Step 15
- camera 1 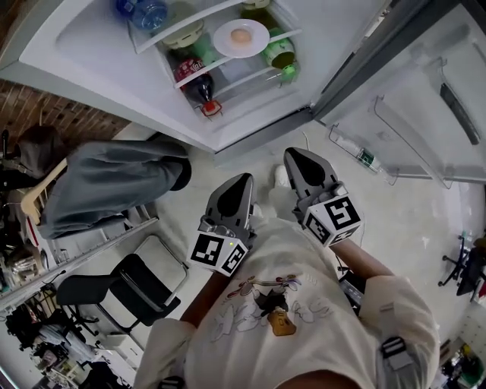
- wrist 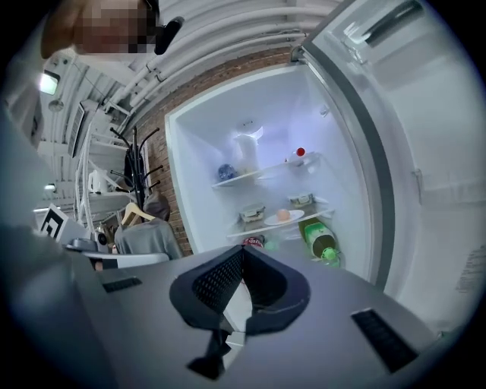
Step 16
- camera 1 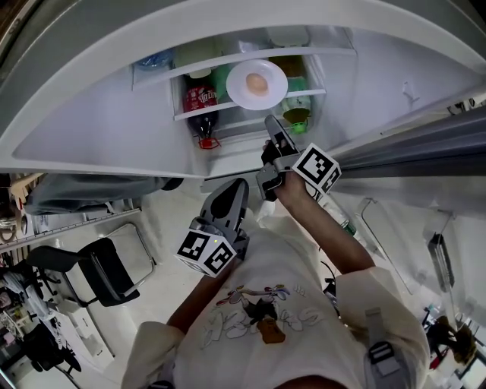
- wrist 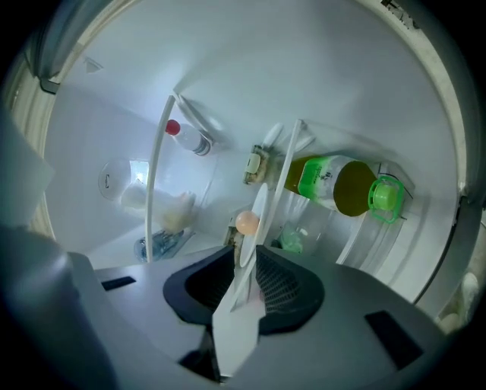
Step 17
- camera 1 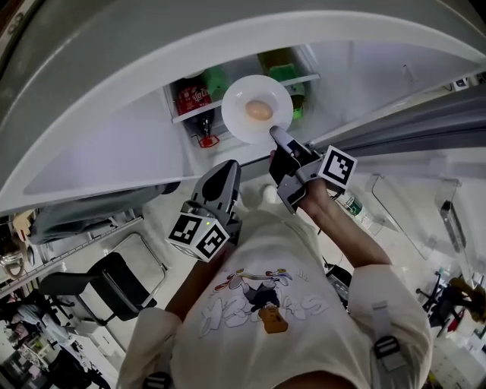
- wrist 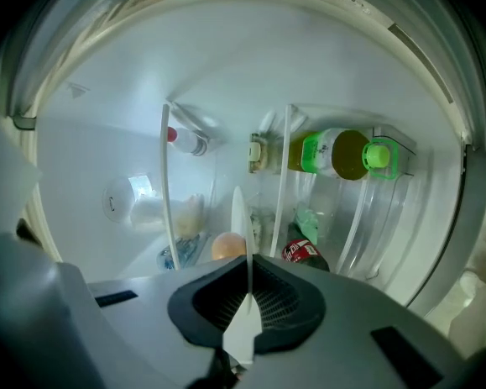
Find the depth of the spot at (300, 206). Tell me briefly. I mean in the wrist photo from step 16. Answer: Roughly 39.2 cm.
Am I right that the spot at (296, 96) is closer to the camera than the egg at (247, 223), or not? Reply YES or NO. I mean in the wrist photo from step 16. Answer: YES
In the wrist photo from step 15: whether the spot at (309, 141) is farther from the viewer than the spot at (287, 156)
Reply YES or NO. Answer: NO
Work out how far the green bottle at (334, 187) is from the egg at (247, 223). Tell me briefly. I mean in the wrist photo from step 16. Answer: About 14.3 cm, straight-line.
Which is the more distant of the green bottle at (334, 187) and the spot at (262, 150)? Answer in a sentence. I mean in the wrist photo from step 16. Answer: It would be the spot at (262, 150).
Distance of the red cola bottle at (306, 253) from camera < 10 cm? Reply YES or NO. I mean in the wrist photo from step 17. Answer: NO
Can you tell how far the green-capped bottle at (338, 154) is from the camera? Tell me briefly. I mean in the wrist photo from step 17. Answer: About 16.8 cm.
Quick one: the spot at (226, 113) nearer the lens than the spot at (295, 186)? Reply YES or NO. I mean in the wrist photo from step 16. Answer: YES
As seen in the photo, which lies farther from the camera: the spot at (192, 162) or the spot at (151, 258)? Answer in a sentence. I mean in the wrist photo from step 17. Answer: The spot at (192, 162) is farther.
